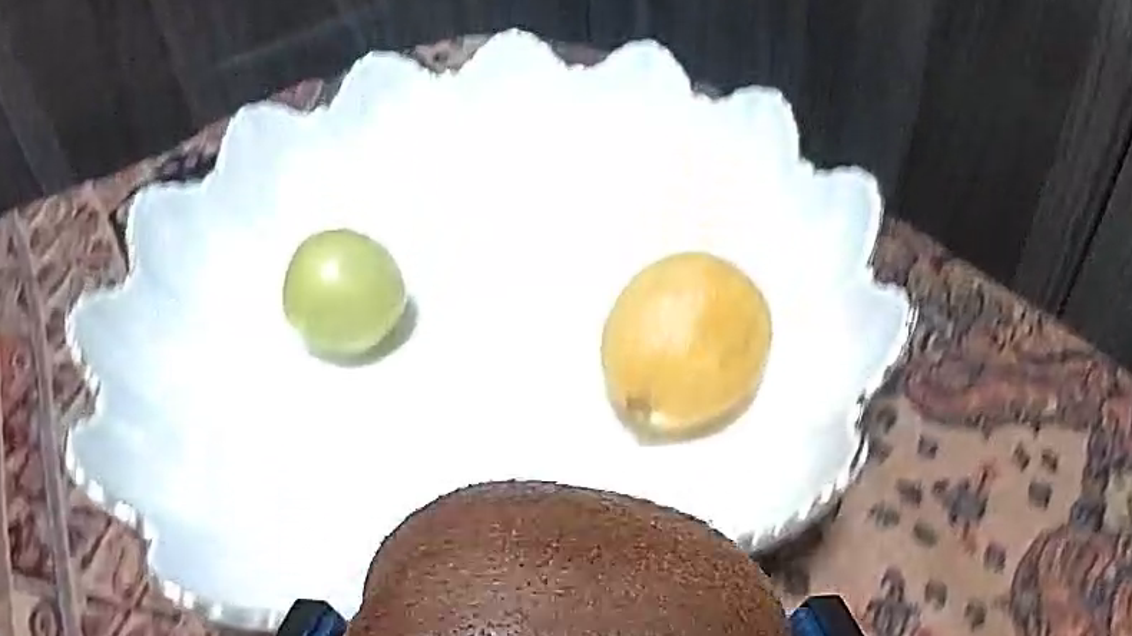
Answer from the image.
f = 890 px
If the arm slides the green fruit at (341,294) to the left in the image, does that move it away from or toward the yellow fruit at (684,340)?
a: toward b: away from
b
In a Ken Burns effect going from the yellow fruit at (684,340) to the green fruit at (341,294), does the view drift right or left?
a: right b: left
b
